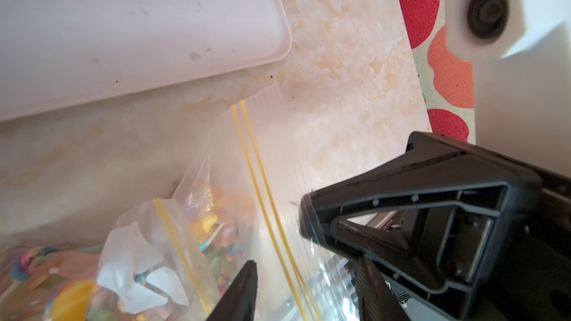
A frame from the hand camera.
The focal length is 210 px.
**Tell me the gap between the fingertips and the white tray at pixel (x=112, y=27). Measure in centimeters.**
25.0

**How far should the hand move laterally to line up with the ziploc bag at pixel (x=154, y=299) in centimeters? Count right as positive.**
-8.9

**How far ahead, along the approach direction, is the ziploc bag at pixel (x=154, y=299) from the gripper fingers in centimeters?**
1.4

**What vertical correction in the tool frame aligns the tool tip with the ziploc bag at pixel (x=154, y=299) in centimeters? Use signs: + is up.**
-4.7

